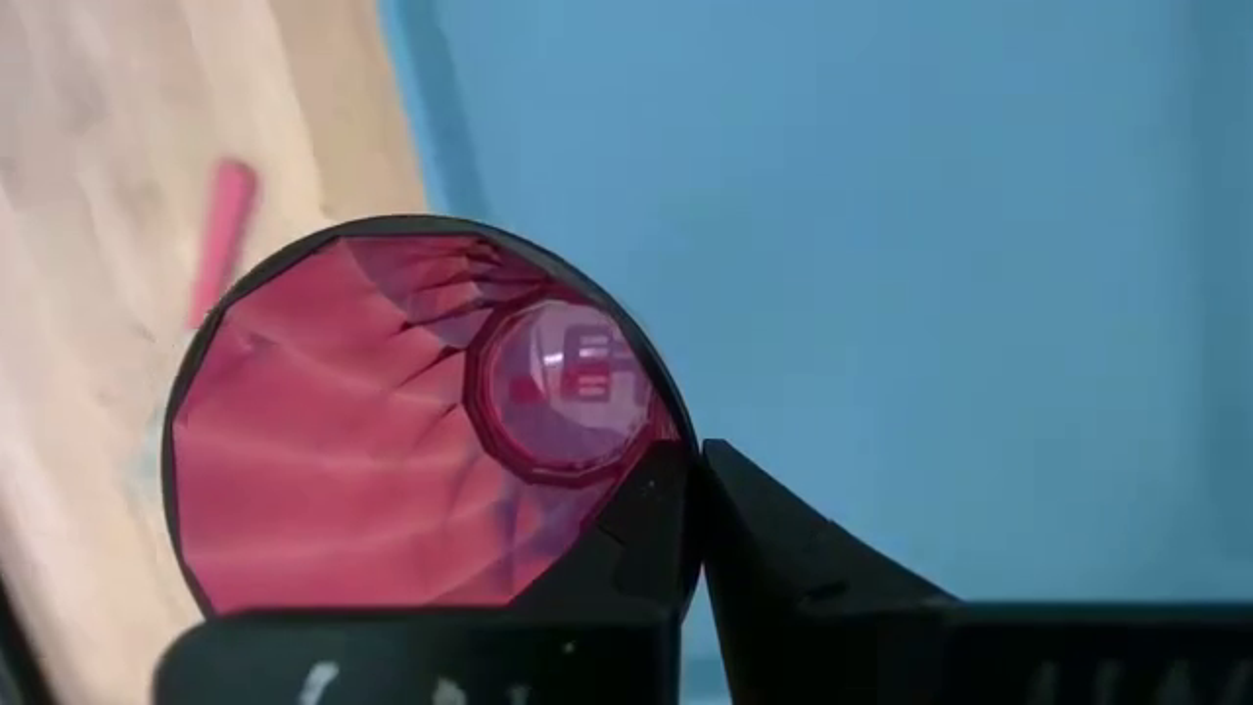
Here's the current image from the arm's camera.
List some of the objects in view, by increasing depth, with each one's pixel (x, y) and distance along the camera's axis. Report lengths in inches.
- blue tray: [972, 281], 12.0 in
- pink utensil handle: [233, 181], 13.3 in

